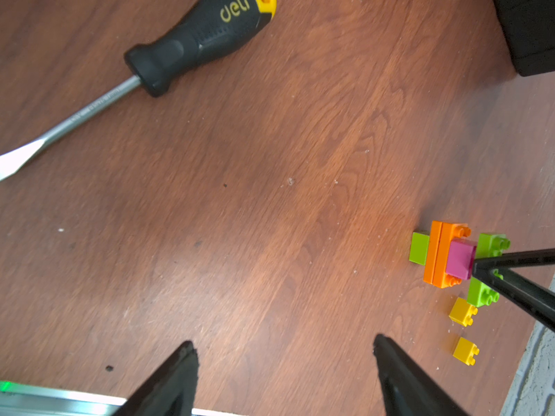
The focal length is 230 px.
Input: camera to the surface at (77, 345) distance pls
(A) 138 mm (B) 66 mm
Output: A
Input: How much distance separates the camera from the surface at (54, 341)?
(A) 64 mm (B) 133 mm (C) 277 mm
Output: B
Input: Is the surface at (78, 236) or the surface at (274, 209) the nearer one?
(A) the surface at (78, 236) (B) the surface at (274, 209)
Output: A
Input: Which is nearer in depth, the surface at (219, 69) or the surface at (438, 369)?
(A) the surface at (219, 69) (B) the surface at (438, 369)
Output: A
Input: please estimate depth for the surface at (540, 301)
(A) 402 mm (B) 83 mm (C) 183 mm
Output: C
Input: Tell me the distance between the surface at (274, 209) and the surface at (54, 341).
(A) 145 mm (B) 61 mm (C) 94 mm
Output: A
